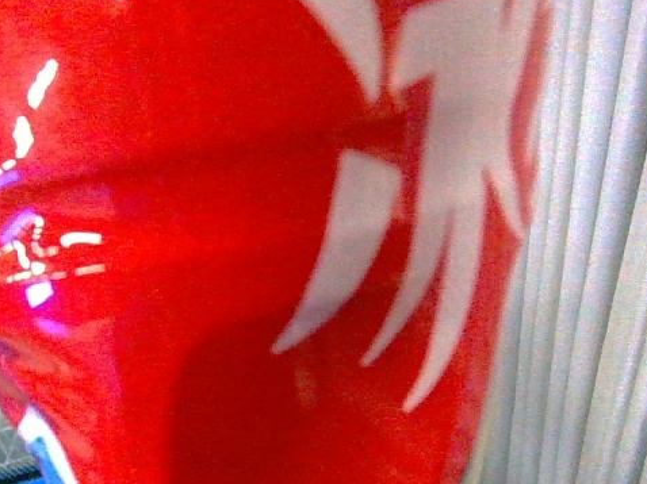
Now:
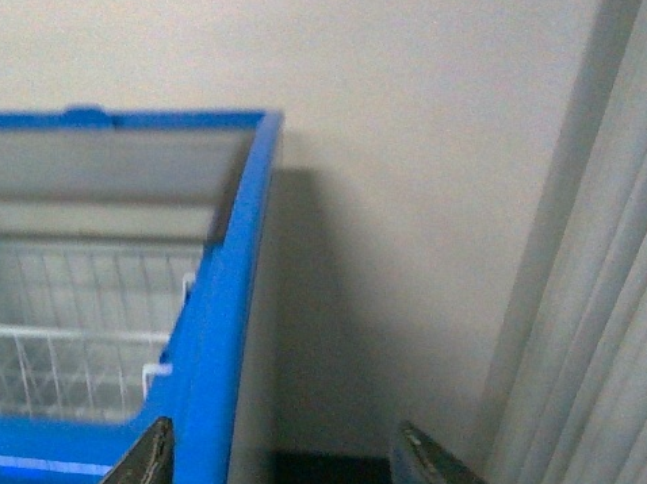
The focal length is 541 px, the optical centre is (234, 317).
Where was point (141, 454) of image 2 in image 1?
on the gripper
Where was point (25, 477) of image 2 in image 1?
out of view
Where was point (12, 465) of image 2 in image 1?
out of view
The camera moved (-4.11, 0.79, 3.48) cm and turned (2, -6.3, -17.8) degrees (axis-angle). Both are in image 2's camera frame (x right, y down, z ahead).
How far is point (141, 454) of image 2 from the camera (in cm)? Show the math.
In image 1: it moves with the camera, so can't triangulate
Estimated depth ≈ 8.7 cm
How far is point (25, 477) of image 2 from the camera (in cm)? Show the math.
In image 1: out of view, so can't triangulate
Estimated depth ≈ 28.9 cm
